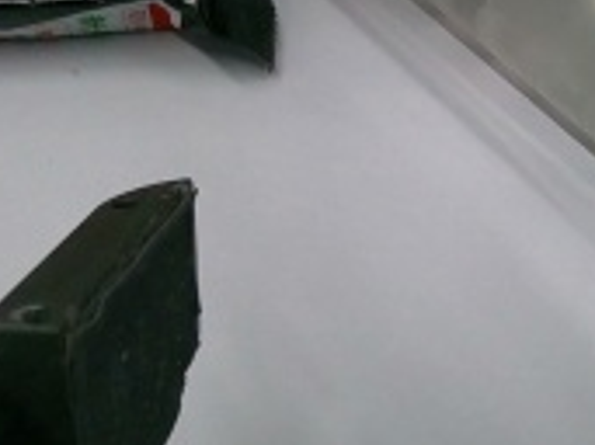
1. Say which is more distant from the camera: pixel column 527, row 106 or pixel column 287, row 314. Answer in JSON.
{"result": "pixel column 527, row 106"}
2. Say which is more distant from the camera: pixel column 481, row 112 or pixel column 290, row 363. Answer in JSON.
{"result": "pixel column 481, row 112"}
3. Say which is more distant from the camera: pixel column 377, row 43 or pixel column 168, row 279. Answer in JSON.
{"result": "pixel column 377, row 43"}
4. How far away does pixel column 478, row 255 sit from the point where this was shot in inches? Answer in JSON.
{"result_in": 7.7}
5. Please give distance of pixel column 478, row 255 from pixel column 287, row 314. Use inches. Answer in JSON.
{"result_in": 2.1}
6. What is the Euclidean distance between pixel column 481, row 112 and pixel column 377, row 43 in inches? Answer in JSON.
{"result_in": 1.8}
